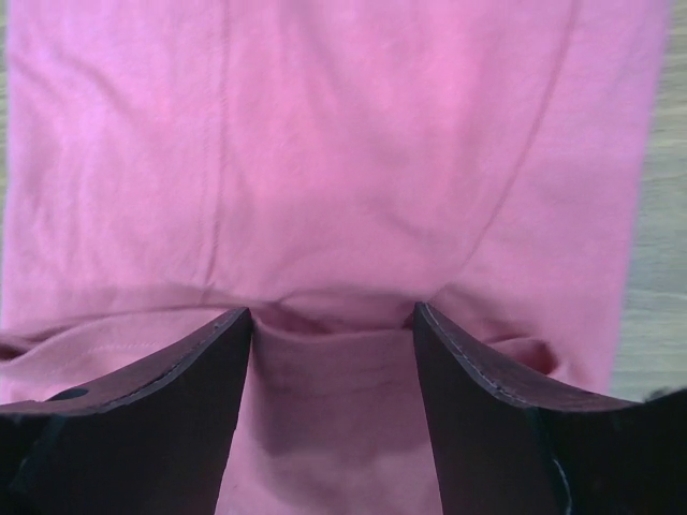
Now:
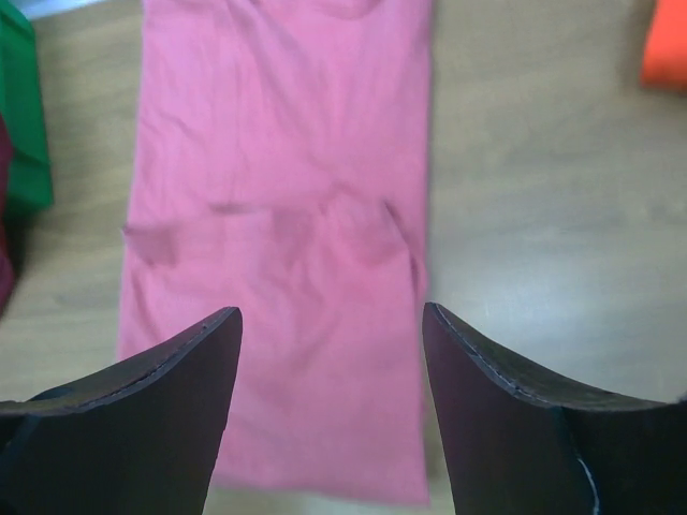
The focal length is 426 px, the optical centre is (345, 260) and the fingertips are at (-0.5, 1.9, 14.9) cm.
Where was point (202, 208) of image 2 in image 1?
[149, 294]
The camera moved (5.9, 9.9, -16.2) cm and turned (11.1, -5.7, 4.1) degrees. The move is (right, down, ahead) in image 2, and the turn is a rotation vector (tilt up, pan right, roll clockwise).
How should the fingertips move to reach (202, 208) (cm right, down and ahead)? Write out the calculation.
In image 1: (149, 294)
Lens distortion: small
Without the rotation = (149, 294) rotated by (-11.1, 5.7, -4.1) degrees = (198, 389)
Disparity in y = 389 - 208 = 181 px
Pixels from centre = 389 - 260 = 129 px
Depth = (focal length * move down - pixels from centre * move ahead) / disparity = (426 * 9.9 - 129 * (-16.2)) / 181 = (4217.4 - (-2089.8)) / 181 = 6307.2 / 181 = 34.8 cm
Right of the camera = (x - centre x) * depth / focal length = (202 - 345) * 34.8 / 426 = -11.7 cm
Down from the camera = (y - centre y) * depth / focal length = (208 - 260) * 34.8 / 426 = -4.2 cm
From the fingertips = (right, down, depth) - fingertips = (-11.7, -4.2, 34.8) - (-0.5, 1.9, 14.9) = (-11.2, -6.1, 19.9) cm
If I closed now, would that point be between the fingertips? no
